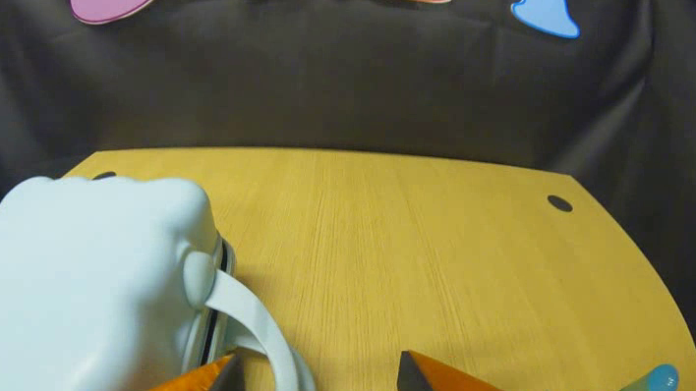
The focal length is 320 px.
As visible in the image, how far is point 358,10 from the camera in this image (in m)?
0.447

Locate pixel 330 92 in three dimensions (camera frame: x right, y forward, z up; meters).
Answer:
(-0.029, 0.559, 0.219)

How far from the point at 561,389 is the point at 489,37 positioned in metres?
0.615

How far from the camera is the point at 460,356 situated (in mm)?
252

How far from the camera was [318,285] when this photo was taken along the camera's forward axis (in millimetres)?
324

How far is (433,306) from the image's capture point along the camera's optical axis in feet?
1.012

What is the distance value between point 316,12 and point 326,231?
0.410 metres

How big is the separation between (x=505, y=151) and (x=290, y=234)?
20.31 inches

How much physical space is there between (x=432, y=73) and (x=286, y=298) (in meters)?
0.498

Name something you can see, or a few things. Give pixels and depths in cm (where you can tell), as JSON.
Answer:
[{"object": "wooden table", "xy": [421, 263], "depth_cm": 36.5}, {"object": "small pale blue suitcase", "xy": [67, 303]}]

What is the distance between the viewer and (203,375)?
10.6 centimetres

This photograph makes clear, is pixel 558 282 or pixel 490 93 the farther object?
pixel 490 93

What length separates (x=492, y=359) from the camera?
24.7cm

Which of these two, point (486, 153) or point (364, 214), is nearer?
point (364, 214)

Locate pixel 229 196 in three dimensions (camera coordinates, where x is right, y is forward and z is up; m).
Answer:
(-0.182, 0.460, 0.000)

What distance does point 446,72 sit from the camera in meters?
0.533

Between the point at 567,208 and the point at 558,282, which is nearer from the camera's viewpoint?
the point at 558,282

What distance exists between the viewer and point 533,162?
64.8cm
